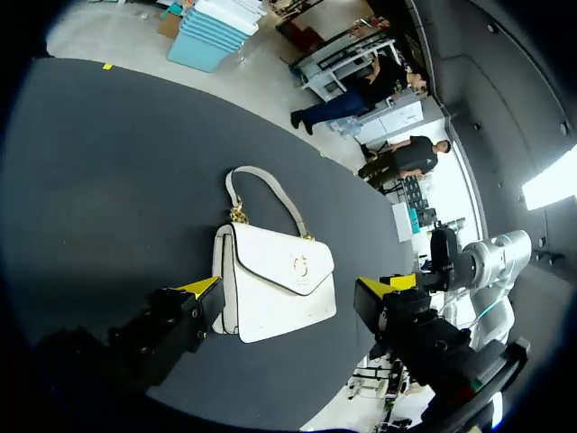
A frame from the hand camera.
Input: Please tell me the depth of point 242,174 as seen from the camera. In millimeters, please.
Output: It's about 304 millimeters away.
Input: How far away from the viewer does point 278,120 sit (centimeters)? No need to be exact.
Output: Point 278,120 sits about 208 centimeters away.
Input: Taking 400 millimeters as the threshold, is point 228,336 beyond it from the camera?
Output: no
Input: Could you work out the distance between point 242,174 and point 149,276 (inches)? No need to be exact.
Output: Roughly 8 inches.
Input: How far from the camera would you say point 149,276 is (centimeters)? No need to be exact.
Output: Somewhere near 16 centimeters.
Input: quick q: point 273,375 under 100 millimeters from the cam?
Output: no
